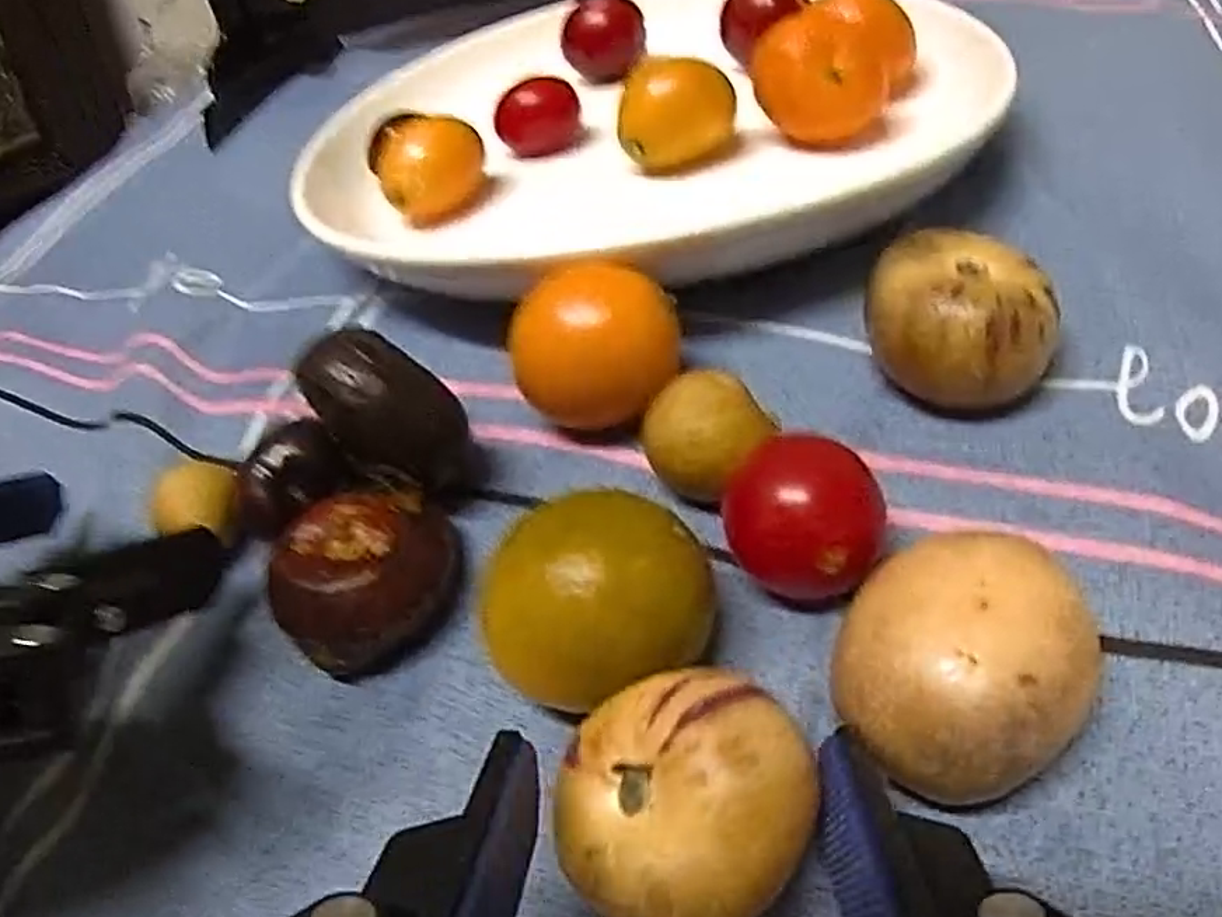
Vertical direction in the photo, the white plate at (603, 212) to the big tan round fruit at (688, 787): down.
the big tan round fruit at (688, 787) is the destination; in depth from the camera, the white plate at (603, 212) goes closer
